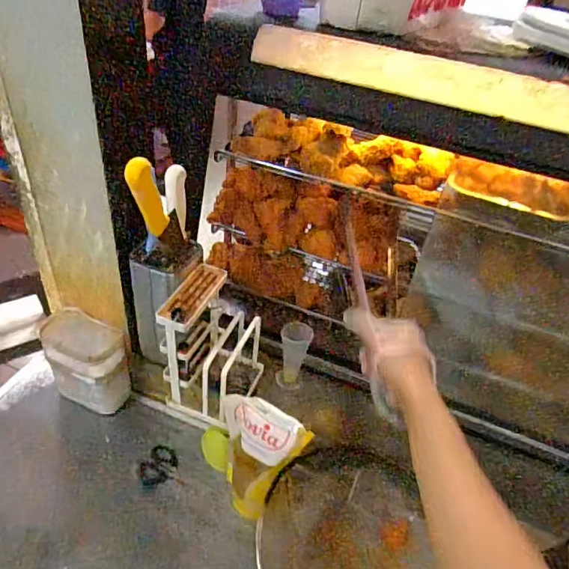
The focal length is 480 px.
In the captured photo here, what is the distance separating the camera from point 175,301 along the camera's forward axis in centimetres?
72.0

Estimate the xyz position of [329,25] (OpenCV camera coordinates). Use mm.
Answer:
(74, -422, 779)

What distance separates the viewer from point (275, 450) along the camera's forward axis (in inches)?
26.51

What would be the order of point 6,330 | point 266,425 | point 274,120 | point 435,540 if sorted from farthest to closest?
1. point 6,330
2. point 274,120
3. point 266,425
4. point 435,540

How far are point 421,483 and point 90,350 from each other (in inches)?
23.44

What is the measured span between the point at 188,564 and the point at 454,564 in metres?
0.434

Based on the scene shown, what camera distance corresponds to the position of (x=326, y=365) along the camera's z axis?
86.5 centimetres

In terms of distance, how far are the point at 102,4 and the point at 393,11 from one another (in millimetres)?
427

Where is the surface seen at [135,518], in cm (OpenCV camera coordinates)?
(-23.9, 37.6, 77.0)

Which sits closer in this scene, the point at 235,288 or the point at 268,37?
the point at 268,37

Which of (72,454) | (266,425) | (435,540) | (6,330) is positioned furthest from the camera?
(6,330)

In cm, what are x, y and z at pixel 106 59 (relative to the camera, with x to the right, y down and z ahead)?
(-22.8, -28.8, 61.4)

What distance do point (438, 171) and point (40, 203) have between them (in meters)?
0.669

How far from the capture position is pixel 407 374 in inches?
21.46

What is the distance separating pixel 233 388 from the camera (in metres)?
0.894

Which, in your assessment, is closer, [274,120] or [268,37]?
[268,37]

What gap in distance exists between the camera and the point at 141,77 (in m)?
0.679

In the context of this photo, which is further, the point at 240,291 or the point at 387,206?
the point at 240,291

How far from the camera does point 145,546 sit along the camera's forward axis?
73.9 cm

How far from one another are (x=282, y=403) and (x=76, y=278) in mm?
435

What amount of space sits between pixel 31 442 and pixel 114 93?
618 mm

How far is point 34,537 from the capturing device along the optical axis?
0.721 m

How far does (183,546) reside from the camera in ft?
2.440
